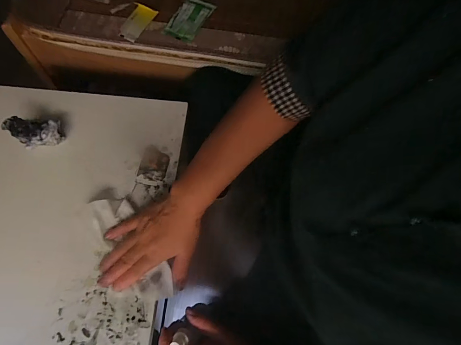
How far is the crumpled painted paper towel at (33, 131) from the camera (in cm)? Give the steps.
Opposite edges: (1, 128), (64, 133)
Physical size ≈ 10.3 cm
Apparent size = √((64 - 1)² + (133 - 128)²) = 63 px
Focal length ≈ 290 px
Distance from the camera = focal length × physical size / apparent size = 290 × 10.3 / 63 = 47.4 cm
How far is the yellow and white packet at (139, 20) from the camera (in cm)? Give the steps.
Opposite edges: (147, 6), (126, 40)
Physical size ≈ 7.9 cm
Apparent size = √((147 - 126)² + (40 - 6)²) = 40 px
Distance from the camera = focal length × physical size / apparent size = 290 × 7.9 / 40 = 57.3 cm
